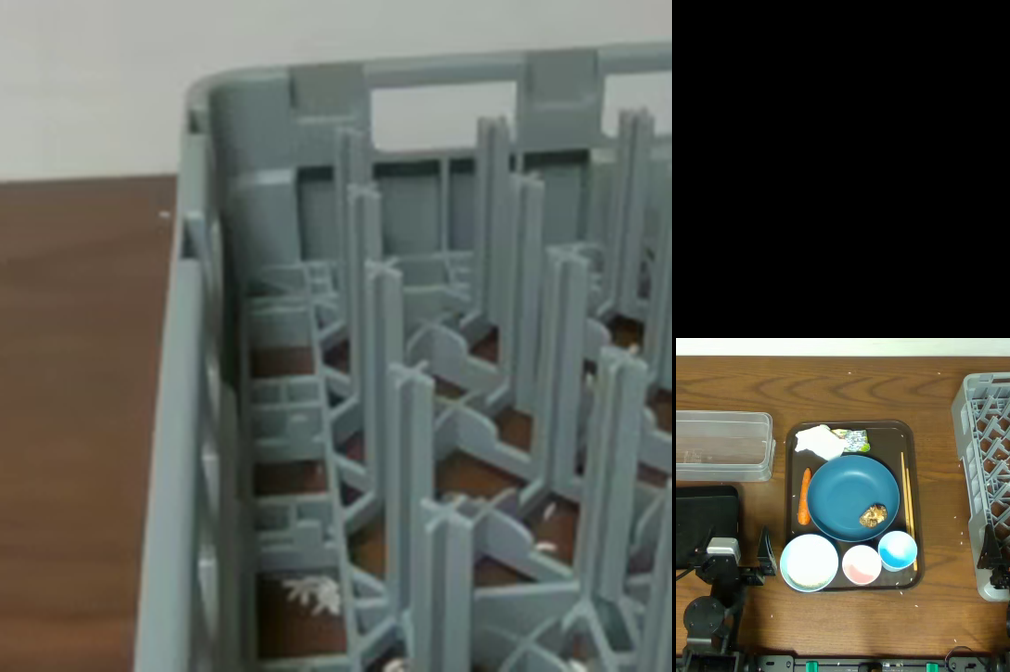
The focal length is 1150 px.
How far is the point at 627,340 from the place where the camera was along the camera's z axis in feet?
1.447

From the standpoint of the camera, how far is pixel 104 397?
1.437 feet

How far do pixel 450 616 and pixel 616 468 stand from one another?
72 mm

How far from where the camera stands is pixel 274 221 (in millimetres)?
473

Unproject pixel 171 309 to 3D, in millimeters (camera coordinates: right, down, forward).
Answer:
(-41, -7, 292)

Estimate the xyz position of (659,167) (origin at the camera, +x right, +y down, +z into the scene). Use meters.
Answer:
(0.130, -0.067, 0.459)

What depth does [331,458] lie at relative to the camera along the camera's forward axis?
37.0 cm

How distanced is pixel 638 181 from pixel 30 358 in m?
0.252

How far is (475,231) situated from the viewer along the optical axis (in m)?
0.482

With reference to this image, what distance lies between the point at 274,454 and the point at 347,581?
0.066m

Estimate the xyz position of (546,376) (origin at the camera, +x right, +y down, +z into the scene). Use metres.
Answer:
(0.063, 0.012, 0.345)

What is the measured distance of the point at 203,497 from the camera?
9.44 inches

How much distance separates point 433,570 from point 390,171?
0.261m

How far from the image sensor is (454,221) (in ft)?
1.572

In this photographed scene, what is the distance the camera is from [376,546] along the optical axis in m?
0.346

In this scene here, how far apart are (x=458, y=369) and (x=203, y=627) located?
220 millimetres

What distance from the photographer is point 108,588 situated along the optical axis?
350mm
